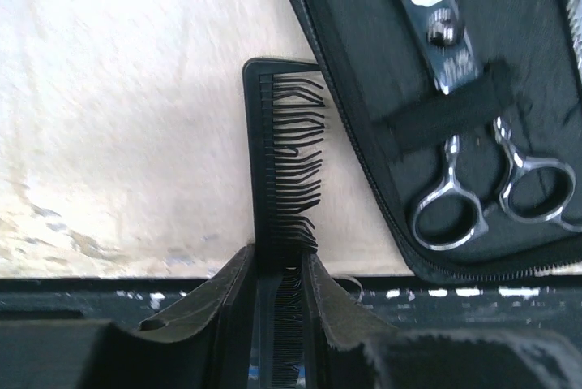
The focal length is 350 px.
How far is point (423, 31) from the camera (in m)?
0.090
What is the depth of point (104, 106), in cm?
11.4
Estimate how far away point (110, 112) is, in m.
0.115
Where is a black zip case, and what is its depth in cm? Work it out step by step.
Position in the image: (400, 118)
Endpoints: (363, 167), (578, 74)
Apparent span = √((578 − 363)² + (167 − 74)²) = 234 px
Physical span ≈ 6.8 cm
Depth = focal length × physical span ÷ apparent span = 350 × 6.8 ÷ 234 = 10.2 cm
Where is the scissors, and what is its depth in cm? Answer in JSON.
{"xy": [439, 28], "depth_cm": 9.0}
